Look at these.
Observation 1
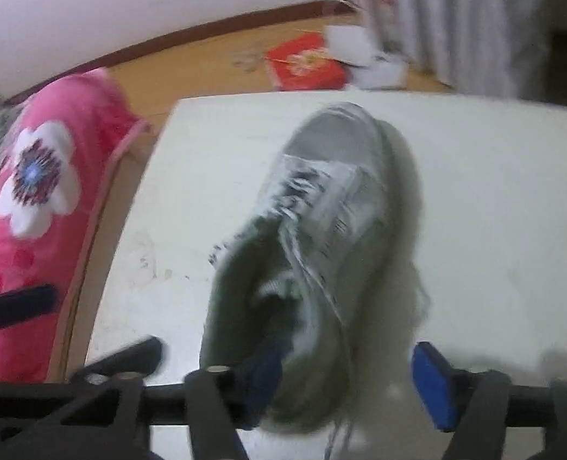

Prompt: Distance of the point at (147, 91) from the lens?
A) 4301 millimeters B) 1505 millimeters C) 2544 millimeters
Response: B

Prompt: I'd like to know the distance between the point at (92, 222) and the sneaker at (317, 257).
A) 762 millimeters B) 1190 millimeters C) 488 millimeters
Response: A

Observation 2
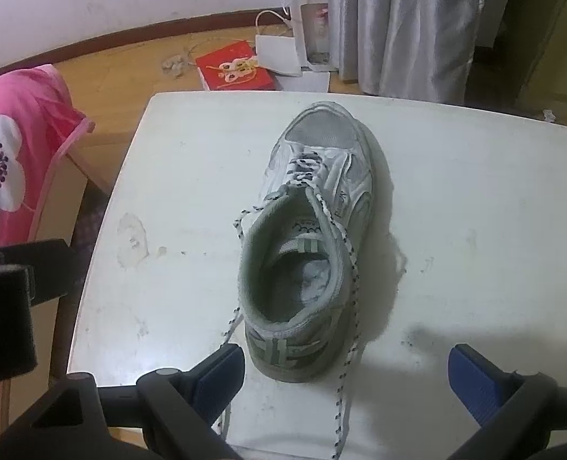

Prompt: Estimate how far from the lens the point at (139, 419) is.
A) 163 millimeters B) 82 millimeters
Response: B

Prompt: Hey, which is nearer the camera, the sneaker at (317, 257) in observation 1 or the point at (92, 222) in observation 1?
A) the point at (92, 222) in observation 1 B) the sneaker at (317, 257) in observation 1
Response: B

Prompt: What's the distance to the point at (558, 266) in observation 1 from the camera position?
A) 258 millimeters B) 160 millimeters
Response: A

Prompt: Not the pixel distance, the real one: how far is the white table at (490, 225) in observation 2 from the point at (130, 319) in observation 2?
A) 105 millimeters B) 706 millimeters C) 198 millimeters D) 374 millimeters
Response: D

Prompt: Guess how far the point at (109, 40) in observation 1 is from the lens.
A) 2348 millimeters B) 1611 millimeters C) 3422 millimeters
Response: B

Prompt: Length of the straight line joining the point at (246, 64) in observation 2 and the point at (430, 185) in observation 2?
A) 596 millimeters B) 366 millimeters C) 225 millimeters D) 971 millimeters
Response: D

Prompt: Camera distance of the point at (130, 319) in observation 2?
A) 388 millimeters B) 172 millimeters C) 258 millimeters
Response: A

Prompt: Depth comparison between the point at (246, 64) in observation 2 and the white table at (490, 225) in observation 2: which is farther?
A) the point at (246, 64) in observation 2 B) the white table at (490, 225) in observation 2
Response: A

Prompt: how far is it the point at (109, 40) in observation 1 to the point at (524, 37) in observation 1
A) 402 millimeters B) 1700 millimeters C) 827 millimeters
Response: B

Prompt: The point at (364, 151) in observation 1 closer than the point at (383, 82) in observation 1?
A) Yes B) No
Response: A

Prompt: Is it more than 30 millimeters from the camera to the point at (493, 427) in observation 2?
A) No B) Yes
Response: B

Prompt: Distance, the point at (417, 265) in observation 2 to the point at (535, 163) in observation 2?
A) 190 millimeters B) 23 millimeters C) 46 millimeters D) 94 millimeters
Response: A

